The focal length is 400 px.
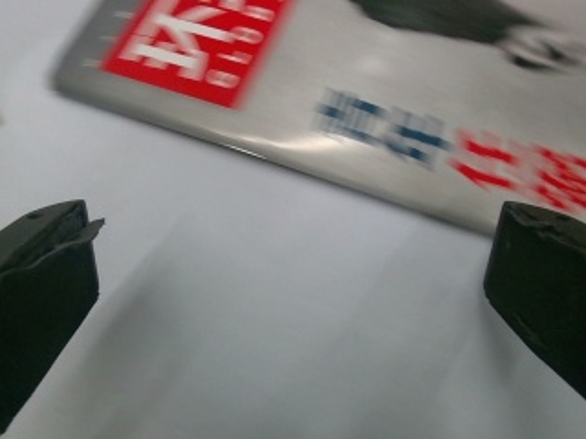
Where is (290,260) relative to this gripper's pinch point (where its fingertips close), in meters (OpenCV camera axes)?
(-0.003, 0.009, -0.003)

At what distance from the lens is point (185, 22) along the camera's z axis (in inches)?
5.44

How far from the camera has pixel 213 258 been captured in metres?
0.109

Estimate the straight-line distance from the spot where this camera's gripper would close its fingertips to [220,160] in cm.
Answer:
3.2

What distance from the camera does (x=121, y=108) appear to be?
0.417ft

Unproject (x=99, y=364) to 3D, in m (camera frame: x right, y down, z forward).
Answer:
(-0.051, 0.038, 0.100)

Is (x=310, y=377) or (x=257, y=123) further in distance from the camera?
(x=257, y=123)

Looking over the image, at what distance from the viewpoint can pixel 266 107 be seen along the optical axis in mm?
125

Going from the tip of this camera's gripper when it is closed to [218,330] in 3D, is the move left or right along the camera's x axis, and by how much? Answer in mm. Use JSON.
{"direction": "left", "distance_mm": 21}

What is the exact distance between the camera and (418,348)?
101 mm

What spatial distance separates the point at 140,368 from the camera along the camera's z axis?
0.327ft

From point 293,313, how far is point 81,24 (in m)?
0.130

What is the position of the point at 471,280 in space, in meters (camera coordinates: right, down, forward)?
(0.047, 0.016, 0.108)

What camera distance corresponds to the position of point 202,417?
9.6cm

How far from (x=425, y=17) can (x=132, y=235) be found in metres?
0.119

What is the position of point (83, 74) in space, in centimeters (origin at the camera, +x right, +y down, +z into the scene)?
(-7.3, -5.0, 13.2)

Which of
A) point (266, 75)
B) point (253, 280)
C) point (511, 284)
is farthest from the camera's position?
point (266, 75)

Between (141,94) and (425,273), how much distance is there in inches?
4.09

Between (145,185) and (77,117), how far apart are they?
0.037 meters

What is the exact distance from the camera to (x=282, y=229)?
0.112 metres

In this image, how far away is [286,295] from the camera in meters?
0.105

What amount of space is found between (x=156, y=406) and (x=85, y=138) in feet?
0.278

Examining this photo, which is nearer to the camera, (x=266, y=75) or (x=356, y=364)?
(x=356, y=364)

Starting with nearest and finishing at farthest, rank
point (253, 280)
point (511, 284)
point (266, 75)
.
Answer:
1. point (511, 284)
2. point (253, 280)
3. point (266, 75)

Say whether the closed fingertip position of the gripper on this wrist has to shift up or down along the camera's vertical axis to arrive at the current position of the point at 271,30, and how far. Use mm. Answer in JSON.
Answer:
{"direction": "up", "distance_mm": 67}

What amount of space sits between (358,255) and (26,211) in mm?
100

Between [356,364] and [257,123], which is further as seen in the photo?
[257,123]
